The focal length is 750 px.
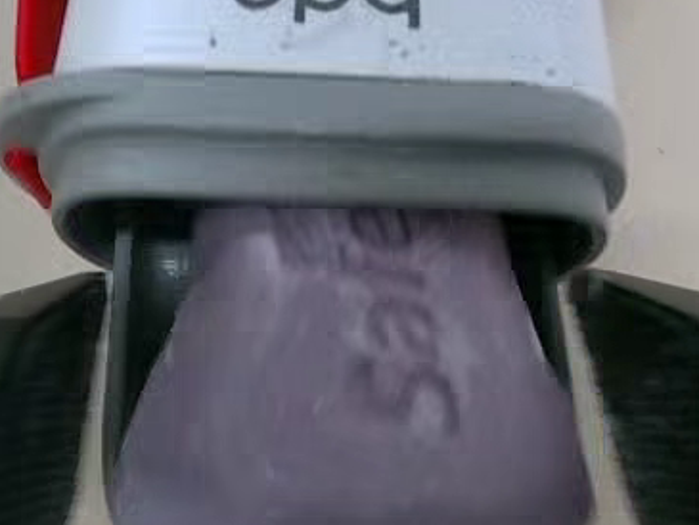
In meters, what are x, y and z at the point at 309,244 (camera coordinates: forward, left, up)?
(0.078, 0.004, 0.002)

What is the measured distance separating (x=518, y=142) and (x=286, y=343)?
0.032 meters

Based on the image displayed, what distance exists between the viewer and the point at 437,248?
8.1 centimetres

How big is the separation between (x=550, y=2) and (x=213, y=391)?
0.190 ft

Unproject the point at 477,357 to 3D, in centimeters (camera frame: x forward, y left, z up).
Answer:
(7.8, -1.3, -1.0)

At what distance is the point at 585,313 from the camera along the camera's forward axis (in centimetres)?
10.1

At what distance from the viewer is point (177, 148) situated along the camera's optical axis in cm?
7.6

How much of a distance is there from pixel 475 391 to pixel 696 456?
0.023 m

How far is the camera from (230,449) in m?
0.073

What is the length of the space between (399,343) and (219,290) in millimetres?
20

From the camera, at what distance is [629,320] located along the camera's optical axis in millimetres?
92

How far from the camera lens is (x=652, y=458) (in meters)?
0.087

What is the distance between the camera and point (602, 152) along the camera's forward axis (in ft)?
0.274

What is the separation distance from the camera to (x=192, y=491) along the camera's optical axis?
0.240 ft

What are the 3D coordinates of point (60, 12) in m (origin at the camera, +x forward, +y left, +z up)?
(0.100, 0.041, 0.035)

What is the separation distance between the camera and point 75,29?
83 millimetres

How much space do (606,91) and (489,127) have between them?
0.019 metres
